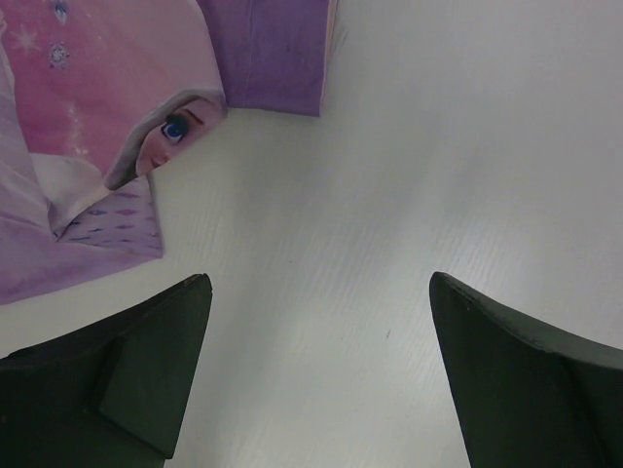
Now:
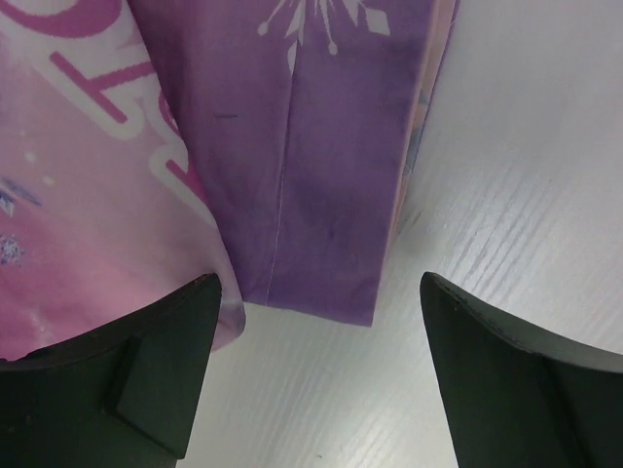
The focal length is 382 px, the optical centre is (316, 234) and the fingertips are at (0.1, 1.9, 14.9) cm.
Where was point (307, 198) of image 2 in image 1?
[270, 24]
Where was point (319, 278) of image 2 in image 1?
[281, 81]
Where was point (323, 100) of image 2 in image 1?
out of view
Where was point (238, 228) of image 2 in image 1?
[224, 50]
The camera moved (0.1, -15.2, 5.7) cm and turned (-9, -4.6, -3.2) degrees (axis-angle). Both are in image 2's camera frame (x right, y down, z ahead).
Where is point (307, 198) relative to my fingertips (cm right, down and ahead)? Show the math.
In image 1: (270, 24)
Lens distortion: small
Corrected for the turn = (270, 24) rotated by (9, 4.6, 3.2) degrees = (312, -62)
Shift in y = -62 - 198 = -260 px
Pixels from centre = -62 - 234 = -296 px
Depth = (focal length · move down - pixels from centre · move ahead) / shift = (382 · (-15.2) - (-296) · 5.7) / (-260) = (-5806.4 - (-1687.2)) / (-260) = -4119.2 / (-260) = 15.8 cm
Right of the camera = (x - centre x) · depth / focal length = (307 - 316) · 15.8 / 382 = -0.4 cm
Down from the camera = (y - centre y) · depth / focal length = (198 - 234) · 15.8 / 382 = -1.5 cm
Offset = (right, down, depth) - fingertips = (-0.4, -1.5, 15.8) - (0.1, 1.9, 14.9) = (-0.5, -3.4, 0.9) cm
Would closing now pinch that exact spot? no
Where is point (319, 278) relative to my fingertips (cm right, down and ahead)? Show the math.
In image 1: (281, 81)
Lens distortion: small
Corrected for the turn = (281, 81) rotated by (9, 4.6, 3.2) degrees = (321, 6)
Shift in y = 6 - 278 = -272 px
Pixels from centre = 6 - 234 = -228 px
Depth = (focal length · move down - pixels from centre · move ahead) / shift = (382 · (-15.2) - (-228) · 5.7) / (-272) = (-5806.4 - (-1299.6)) / (-272) = -4506.8 / (-272) = 16.6 cm
Right of the camera = (x - centre x) · depth / focal length = (319 - 316) · 16.6 / 382 = 0.1 cm
Down from the camera = (y - centre y) · depth / focal length = (278 - 234) · 16.6 / 382 = 1.9 cm
Offset = (right, down, depth) - fingertips = (0.1, 1.9, 16.6) - (0.1, 1.9, 14.9) = (0.0, 0.0, 1.7) cm
Would closing now pinch that exact spot? maybe
